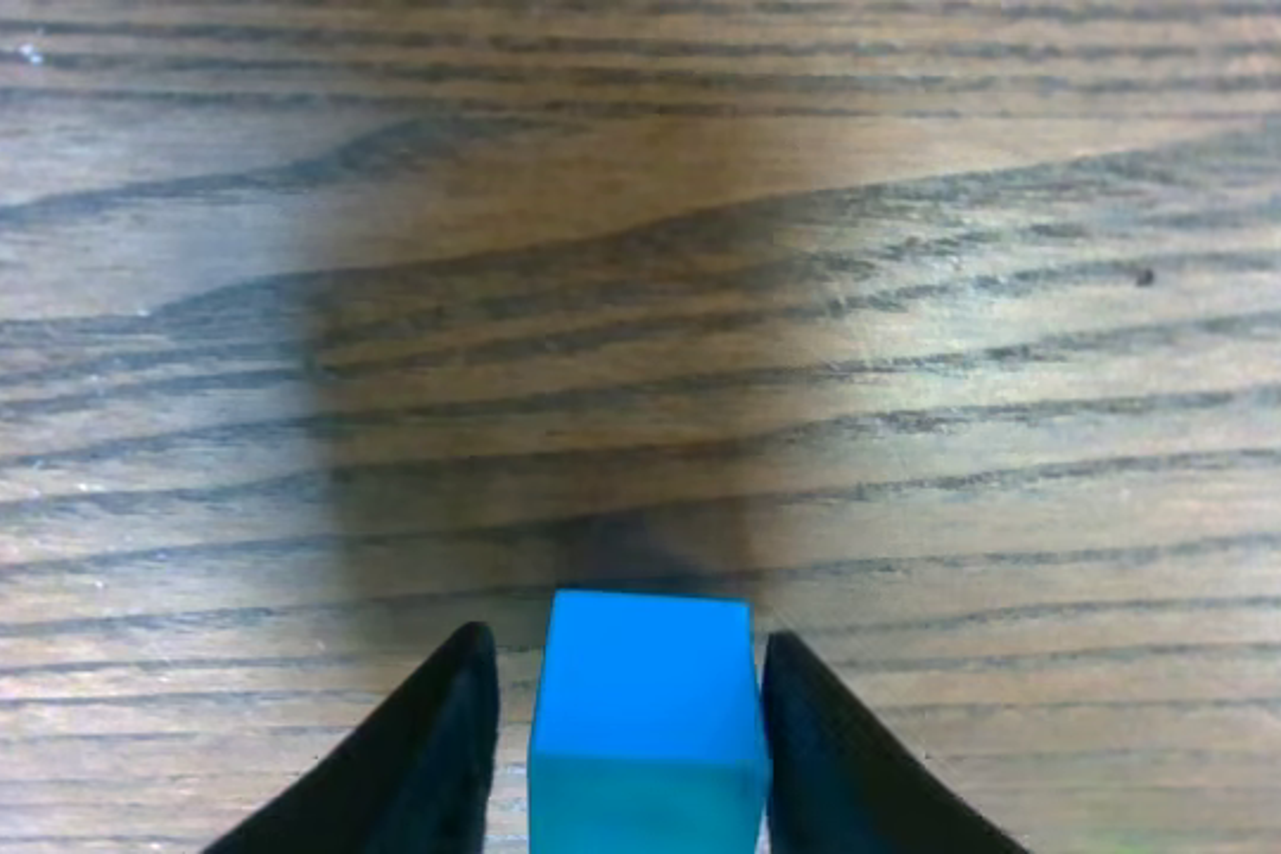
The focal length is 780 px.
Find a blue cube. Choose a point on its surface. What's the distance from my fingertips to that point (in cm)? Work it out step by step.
Where the fingertips would meet: pixel (620, 674), depth ≈ 9.9 cm
Blue cube: pixel (651, 755), depth ≈ 7.8 cm
Ahead = object depth - fingertip depth = 7.8 - 9.9 = -2.1 cm
Right of the fingertips ≈ 0.3 cm
Down from the fingertips ≈ 0.2 cm
Total distance = sqrt(ahead^2 + right^2 + down^2) = sqrt((-2.1)^2 + 0.3^2 + 0.2^2) = 2.1 cm
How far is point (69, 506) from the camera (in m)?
0.10
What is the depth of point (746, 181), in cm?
7.8
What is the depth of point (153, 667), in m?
0.11
